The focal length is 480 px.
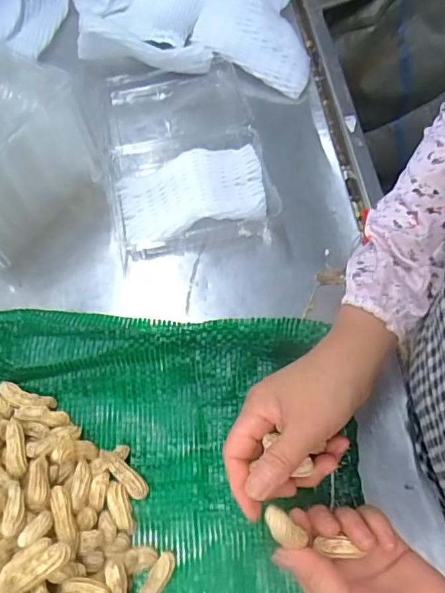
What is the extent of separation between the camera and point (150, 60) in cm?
58.7

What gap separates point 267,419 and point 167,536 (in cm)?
14.4

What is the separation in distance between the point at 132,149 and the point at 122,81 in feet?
0.382

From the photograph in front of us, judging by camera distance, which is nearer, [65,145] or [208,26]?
[65,145]

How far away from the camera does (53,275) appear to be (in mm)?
485

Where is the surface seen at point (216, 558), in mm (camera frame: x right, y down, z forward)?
(-5, 205, 383)

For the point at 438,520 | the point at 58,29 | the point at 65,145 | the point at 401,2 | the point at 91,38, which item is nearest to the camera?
the point at 438,520

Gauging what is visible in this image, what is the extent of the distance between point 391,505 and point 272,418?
15.8cm

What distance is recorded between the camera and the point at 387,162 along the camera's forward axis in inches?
44.56

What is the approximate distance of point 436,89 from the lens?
100.7 centimetres

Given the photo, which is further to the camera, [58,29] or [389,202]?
[58,29]

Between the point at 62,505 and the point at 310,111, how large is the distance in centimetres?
50.4

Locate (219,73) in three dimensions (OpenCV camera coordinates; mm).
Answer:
(-4, -278, 595)

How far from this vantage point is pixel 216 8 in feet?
1.932

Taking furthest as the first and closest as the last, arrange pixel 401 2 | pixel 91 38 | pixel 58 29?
pixel 401 2, pixel 58 29, pixel 91 38

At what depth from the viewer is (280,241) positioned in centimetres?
51.9

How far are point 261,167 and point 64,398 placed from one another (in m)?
0.304

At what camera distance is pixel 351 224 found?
524 mm

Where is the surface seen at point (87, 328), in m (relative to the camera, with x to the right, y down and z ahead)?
(-0.117, 0.028, 0.415)

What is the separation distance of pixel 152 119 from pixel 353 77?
470mm

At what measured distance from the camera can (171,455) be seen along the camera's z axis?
1.363ft

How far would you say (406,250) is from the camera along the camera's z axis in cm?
33.9
